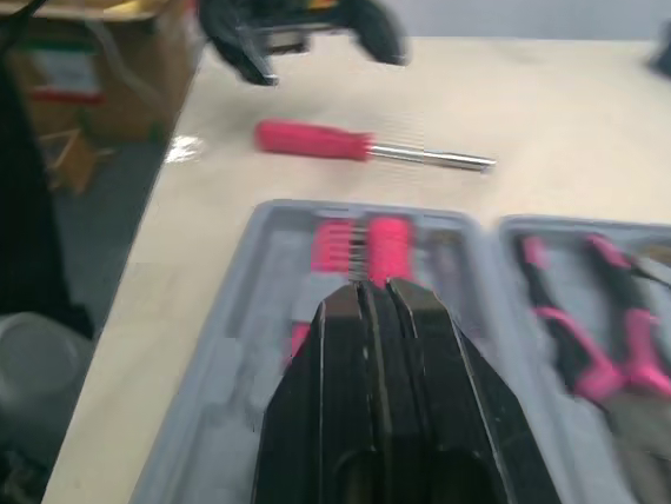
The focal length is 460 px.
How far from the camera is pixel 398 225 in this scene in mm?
251

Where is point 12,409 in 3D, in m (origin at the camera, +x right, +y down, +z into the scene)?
(-0.201, 0.098, 0.300)

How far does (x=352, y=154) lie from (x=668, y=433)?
0.823 ft

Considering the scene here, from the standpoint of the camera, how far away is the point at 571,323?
207mm

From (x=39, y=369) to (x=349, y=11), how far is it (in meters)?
0.312

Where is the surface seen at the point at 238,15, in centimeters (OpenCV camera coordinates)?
(-5.5, -13.3, 26.4)

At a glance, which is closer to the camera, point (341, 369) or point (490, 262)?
point (341, 369)

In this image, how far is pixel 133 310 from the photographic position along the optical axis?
23.2cm

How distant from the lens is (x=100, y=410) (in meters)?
0.189

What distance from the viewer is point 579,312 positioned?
0.218 meters

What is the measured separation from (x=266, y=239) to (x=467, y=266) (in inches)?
4.18

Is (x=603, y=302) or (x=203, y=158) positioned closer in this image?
(x=603, y=302)

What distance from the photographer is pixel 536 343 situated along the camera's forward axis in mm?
200

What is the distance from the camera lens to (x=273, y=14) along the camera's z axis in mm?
277

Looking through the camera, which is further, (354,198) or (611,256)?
(354,198)

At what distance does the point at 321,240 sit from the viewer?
0.253 meters

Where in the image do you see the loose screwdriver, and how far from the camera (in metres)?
[324,143], 0.343 metres

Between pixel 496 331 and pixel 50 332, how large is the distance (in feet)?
1.051
